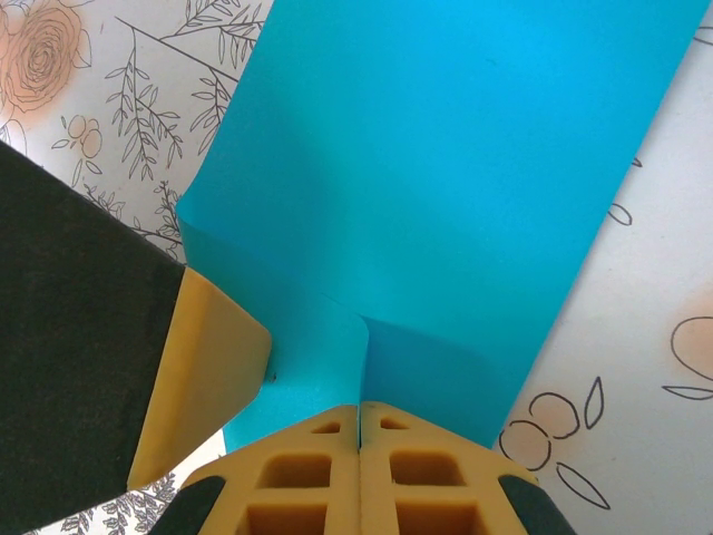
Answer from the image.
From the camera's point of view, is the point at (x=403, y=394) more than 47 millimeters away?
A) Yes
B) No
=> A)
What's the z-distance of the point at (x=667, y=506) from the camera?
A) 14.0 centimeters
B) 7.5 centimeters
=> B)
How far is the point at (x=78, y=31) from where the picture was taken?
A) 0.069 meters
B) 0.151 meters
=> B)
